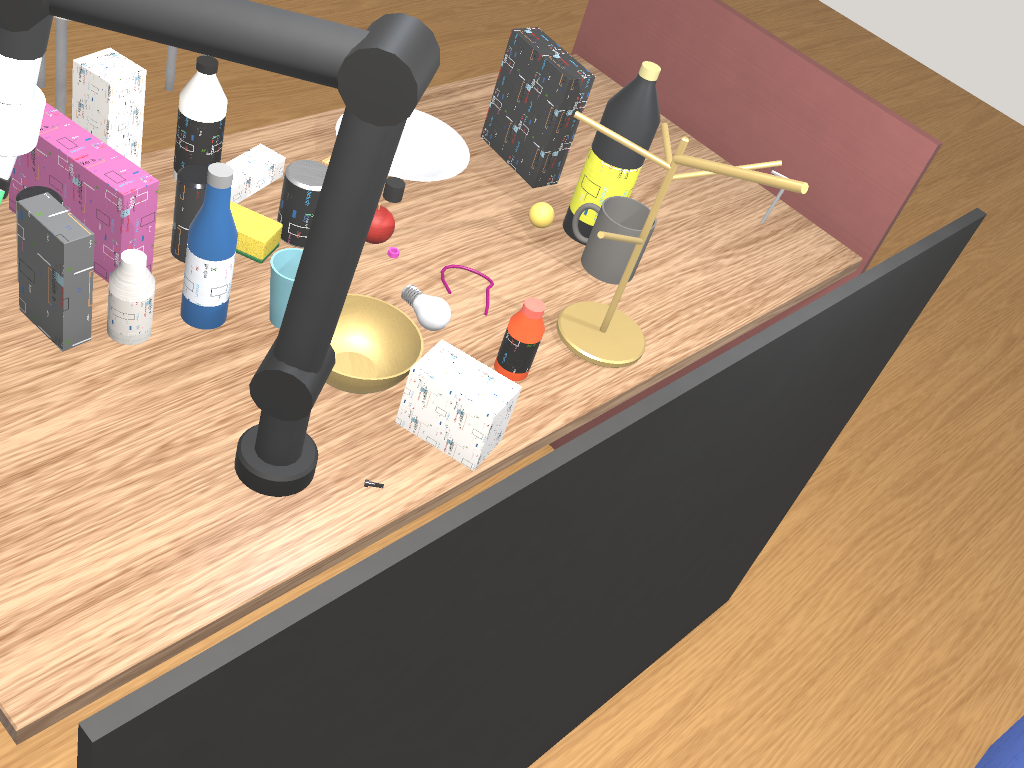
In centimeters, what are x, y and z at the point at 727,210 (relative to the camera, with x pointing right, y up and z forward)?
(39.8, 32.0, 208.7)

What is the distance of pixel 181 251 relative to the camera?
155.4 cm

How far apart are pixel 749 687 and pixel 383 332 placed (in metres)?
1.397

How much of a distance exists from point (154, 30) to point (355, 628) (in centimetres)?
57.6

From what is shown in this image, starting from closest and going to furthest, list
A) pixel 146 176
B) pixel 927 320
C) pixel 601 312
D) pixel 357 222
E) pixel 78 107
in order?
pixel 357 222
pixel 146 176
pixel 78 107
pixel 601 312
pixel 927 320

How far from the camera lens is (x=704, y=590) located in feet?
7.674

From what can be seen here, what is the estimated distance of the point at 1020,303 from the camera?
408.1cm

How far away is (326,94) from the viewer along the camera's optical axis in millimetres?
3819

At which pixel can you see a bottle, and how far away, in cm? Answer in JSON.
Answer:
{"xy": [612, 158], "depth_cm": 176.6}

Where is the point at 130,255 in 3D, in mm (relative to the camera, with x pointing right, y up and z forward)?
(-462, 156, 1369)

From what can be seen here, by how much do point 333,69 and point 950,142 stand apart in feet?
14.947

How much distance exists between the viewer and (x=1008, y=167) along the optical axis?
4.929 m

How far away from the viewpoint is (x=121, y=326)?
1.408 meters

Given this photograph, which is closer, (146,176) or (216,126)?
(146,176)

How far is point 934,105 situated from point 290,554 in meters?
4.749

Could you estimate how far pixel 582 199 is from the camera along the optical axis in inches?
72.17

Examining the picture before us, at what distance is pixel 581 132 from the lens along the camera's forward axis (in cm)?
215.1

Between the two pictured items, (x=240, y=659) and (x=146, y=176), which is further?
(x=146, y=176)
